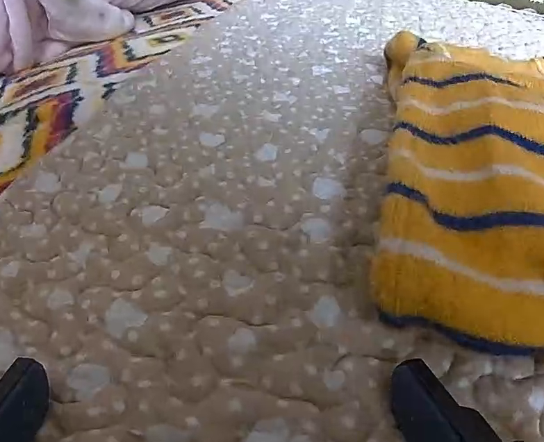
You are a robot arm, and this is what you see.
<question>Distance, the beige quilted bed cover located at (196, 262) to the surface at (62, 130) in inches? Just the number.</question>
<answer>6.2</answer>
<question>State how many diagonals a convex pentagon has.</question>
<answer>A convex pentagon has five diagonals.</answer>
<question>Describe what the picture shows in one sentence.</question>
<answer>A folded yellow striped cloth lies on a beige quilted cover with pale spots, with a colorful patterned fabric and a pale pinkish item in the upper-left corner and two dark gripper tips at the bottom.</answer>
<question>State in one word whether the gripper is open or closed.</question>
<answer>Open</answer>
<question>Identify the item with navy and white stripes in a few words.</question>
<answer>A folded yellow cloth</answer>
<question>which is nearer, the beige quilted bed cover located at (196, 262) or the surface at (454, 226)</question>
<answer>surface at (454, 226)</answer>
